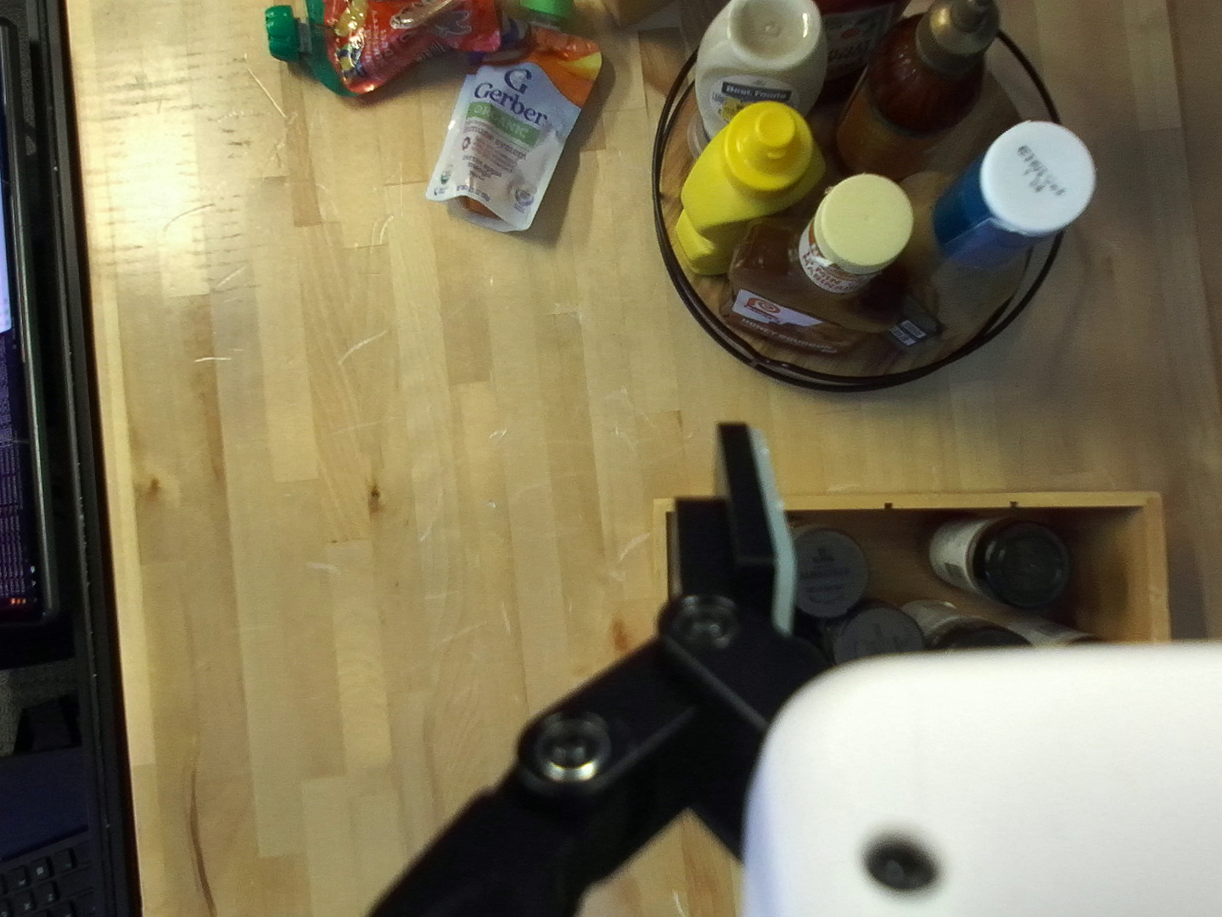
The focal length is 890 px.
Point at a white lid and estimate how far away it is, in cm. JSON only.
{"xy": [1039, 160], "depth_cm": 32.0}
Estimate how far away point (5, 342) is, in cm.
53.7
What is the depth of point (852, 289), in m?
0.36
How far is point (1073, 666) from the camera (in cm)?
9.1
